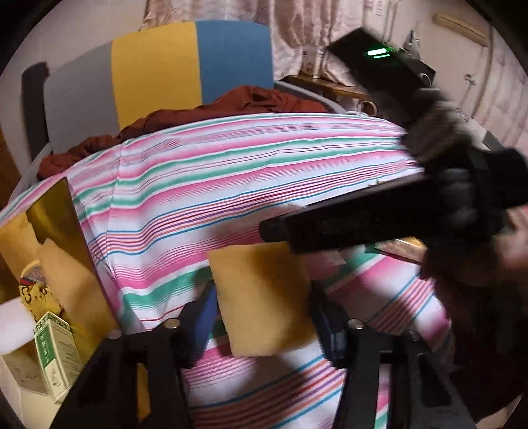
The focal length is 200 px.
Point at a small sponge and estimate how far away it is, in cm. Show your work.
Position in the image: (263, 283)
Edges: (219, 307), (308, 287)
Apparent span = sqrt((308 - 219)**2 + (307 - 287)**2) = 91 px
Actual span ~ 5.4 cm
Depth = focal length * actual span / apparent span = 200 * 5.4 / 91 = 11.9 cm
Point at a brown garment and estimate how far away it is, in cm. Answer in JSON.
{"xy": [243, 100], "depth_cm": 48.9}
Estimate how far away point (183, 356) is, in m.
0.066
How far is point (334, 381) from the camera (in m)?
0.109
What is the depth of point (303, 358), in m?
0.121
